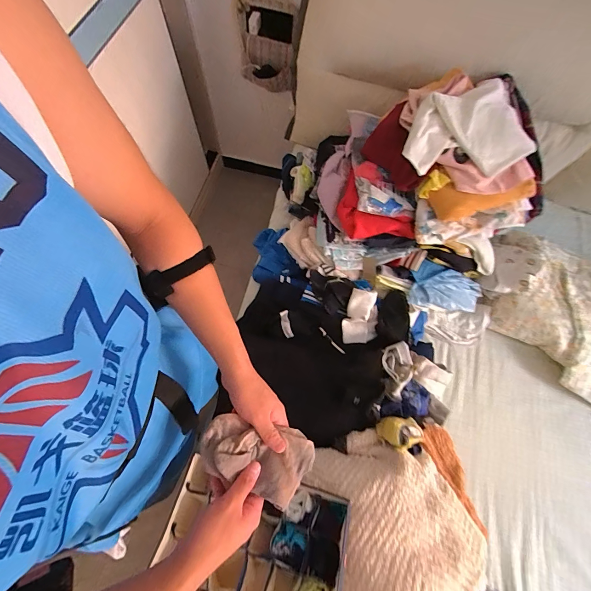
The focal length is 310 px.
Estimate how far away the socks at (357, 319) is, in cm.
82.1
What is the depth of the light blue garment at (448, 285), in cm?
89.4
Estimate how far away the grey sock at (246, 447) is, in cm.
41.0
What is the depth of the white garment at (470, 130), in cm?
73.3
